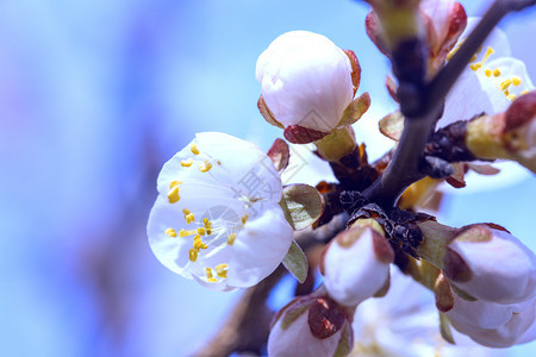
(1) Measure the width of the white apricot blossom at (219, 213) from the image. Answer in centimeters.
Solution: 1.6 centimeters
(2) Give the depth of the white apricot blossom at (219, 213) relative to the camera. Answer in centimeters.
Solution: 9.1 centimeters
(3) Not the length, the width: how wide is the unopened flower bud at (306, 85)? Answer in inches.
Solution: 0.4 inches
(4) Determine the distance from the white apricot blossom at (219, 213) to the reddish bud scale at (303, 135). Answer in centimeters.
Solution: 1.3 centimeters
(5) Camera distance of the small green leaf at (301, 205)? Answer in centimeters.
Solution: 8.6 centimeters
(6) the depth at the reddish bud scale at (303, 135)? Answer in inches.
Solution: 3.4 inches
